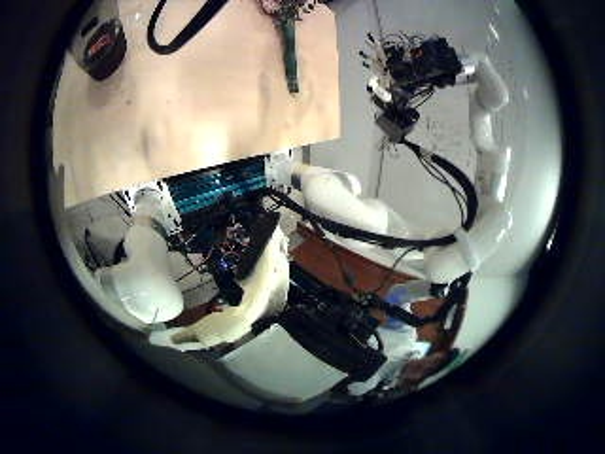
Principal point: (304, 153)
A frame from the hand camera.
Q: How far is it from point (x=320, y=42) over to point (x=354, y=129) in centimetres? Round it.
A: around 79 cm
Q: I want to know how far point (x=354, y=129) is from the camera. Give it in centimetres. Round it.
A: around 120 cm
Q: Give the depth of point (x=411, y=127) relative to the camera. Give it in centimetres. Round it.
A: around 24 cm
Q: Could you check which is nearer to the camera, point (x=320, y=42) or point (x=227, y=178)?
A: point (x=227, y=178)
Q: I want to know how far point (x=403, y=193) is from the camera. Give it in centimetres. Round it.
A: around 98 cm
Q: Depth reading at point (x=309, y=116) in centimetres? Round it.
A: around 59 cm
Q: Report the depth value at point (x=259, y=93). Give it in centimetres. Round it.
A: around 41 cm
